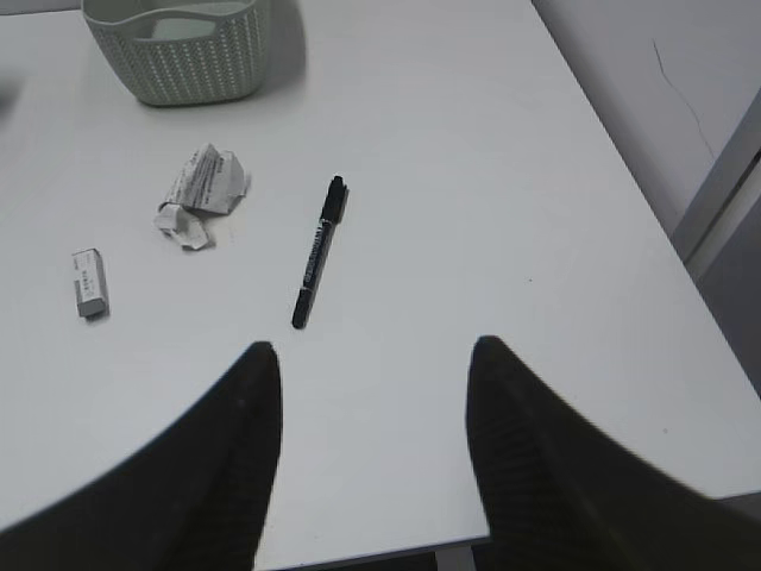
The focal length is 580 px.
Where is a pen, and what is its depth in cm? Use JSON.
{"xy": [337, 190], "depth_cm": 44.6}
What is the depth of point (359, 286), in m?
0.402
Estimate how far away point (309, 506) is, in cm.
31.5
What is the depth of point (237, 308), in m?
0.393
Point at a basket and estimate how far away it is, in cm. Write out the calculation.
Location: (178, 54)
Opposite edges: (104, 52), (266, 52)
Span in the image = 266 − 104 = 162 px
True span ≈ 13.0 cm
Distance from the camera = focal length × true span / span in the image = 580 × 13.0 / 162 = 46.5 cm
